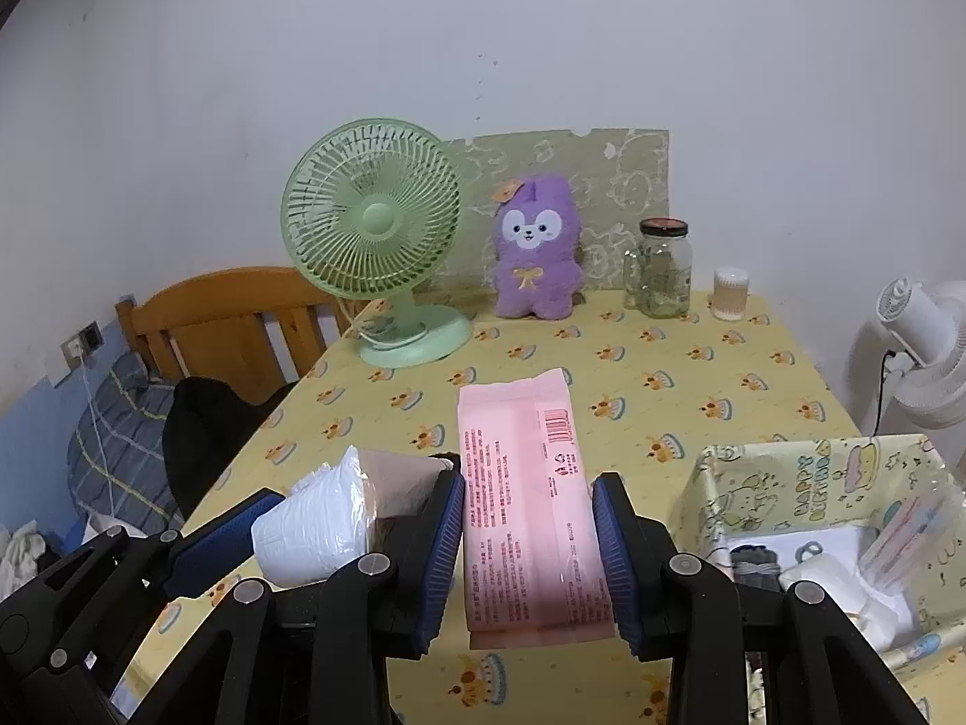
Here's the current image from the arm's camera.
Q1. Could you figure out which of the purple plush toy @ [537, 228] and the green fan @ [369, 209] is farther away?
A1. The purple plush toy, I'd say.

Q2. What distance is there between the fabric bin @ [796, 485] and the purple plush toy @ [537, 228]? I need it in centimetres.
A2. Just about 48.7 cm.

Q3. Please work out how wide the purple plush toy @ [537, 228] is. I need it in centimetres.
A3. Something like 11.7 cm.

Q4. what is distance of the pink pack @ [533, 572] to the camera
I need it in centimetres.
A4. Looks like 10.3 cm.

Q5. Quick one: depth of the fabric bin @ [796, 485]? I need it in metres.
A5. About 0.231 m.

